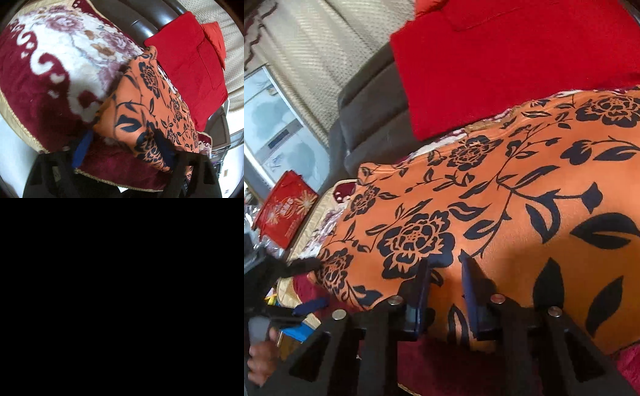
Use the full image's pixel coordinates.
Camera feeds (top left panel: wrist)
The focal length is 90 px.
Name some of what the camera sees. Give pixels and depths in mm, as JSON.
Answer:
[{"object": "red cushion", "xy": [190, 68], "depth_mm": 438}, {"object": "floral blanket", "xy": [50, 64], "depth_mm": 96}]

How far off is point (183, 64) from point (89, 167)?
0.61 metres

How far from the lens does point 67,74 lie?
11.0 centimetres

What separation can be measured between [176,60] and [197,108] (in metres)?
0.40

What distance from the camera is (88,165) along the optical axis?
9.2 cm

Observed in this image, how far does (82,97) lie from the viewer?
0.12 m

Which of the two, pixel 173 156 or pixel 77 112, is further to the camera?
pixel 77 112

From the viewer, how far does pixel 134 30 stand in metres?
0.34

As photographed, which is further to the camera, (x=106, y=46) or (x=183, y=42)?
(x=183, y=42)

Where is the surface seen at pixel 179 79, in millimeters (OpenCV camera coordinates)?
(339, -149, 464)

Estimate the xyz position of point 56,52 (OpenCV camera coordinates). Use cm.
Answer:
(-10.5, -8.4, 10.5)

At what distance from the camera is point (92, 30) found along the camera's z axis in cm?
19.5

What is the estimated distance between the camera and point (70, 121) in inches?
3.82

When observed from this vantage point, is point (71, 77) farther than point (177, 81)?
No

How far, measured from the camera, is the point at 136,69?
0.464ft

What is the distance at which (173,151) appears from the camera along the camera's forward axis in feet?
0.22

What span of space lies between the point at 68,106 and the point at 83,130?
34mm

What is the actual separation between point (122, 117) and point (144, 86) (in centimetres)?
7.3
